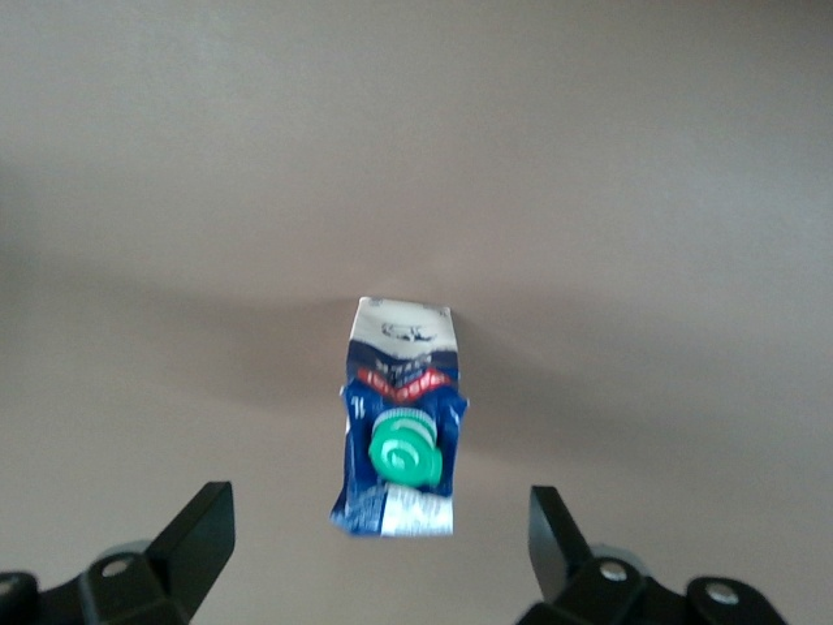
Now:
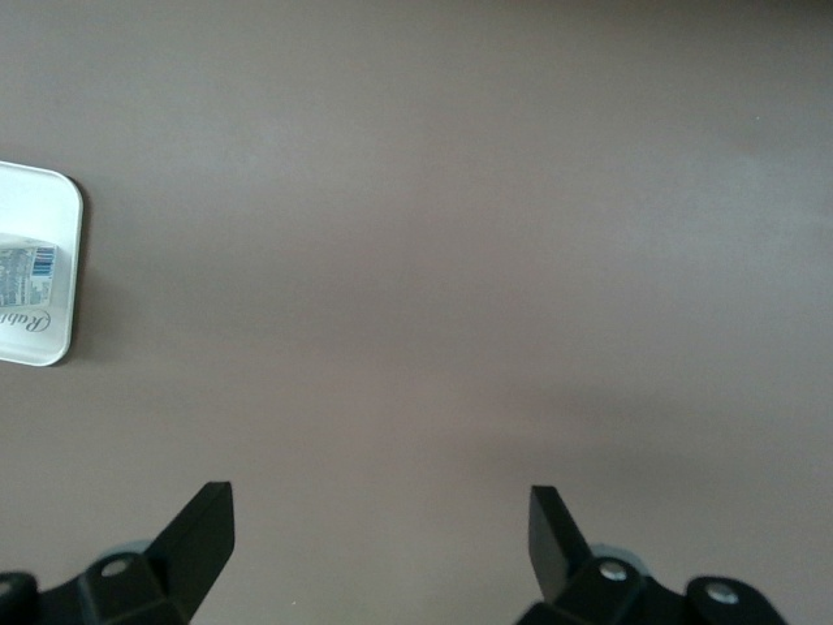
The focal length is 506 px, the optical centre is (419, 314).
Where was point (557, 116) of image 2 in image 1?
[644, 138]
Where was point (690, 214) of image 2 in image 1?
[795, 289]
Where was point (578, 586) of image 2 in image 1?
on the gripper
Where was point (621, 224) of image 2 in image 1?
[703, 294]
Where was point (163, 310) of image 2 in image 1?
[79, 347]
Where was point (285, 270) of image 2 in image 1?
[247, 311]
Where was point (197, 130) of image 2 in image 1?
[127, 104]
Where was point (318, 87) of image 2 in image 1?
[307, 59]
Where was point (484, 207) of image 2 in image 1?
[525, 254]
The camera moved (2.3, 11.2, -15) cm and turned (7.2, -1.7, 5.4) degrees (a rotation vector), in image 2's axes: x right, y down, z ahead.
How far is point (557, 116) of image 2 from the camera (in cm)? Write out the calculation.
Same point in image 1: (644, 138)
Lens distortion: small
Without the rotation = (644, 138) rotated by (-7.2, 1.7, -5.4) degrees = (639, 185)
Parallax in x = 639 - 557 = 82 px
Pixels from centre = 639 - 419 = 220 px
Depth = (focal length * move right - pixels from centre * move ahead) / parallax = (506 * 2.3 - 220 * (-15)) / 82 = (1163.8 - (-3300)) / 82 = 4463.8 / 82 = 54.4 cm
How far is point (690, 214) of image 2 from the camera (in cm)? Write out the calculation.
Same point in image 1: (795, 289)
Lens distortion: small
Without the rotation = (795, 289) rotated by (-7.2, 1.7, -5.4) degrees = (817, 316)
Parallax in x = 817 - 690 = 127 px
Pixels from centre = 817 - 419 = 398 px
Depth = (focal length * move right - pixels from centre * move ahead) / parallax = (506 * 2.3 - 398 * (-15)) / 127 = (1163.8 - (-5970)) / 127 = 7133.8 / 127 = 56.2 cm
